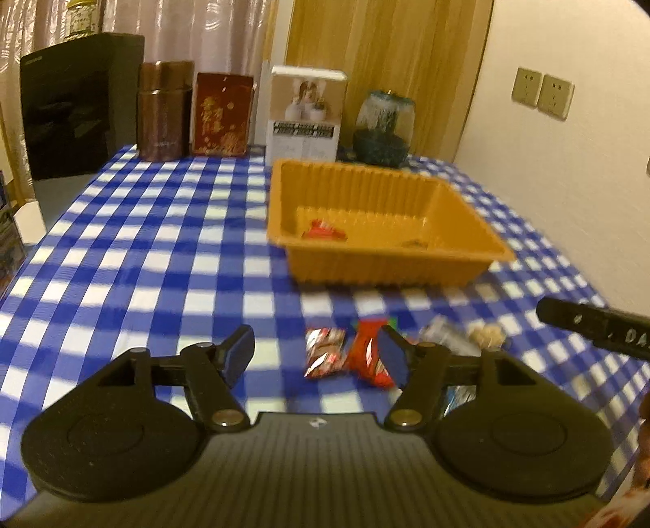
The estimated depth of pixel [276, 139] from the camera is 20.4 inches.
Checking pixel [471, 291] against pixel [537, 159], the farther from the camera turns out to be pixel [537, 159].
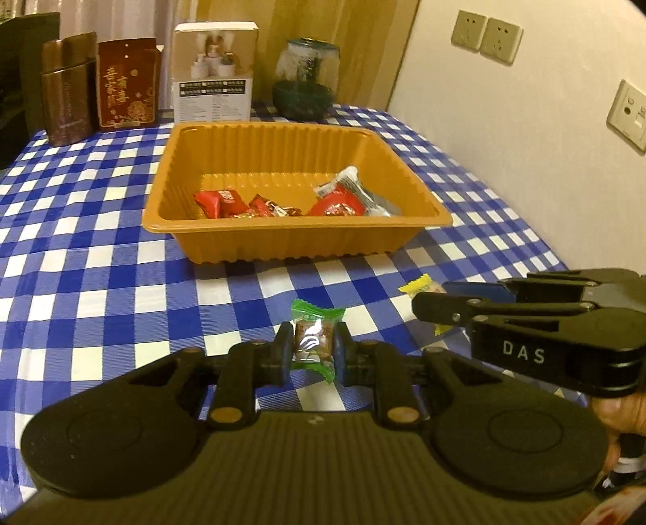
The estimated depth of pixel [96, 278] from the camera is 8.5 inches.
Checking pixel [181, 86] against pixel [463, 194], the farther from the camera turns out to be pixel [463, 194].
